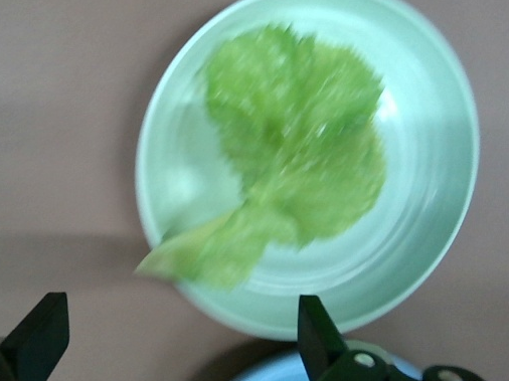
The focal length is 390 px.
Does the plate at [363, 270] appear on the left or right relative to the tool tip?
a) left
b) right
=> b) right
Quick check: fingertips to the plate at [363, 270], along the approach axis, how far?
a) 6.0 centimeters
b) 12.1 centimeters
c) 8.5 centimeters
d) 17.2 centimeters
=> c) 8.5 centimeters
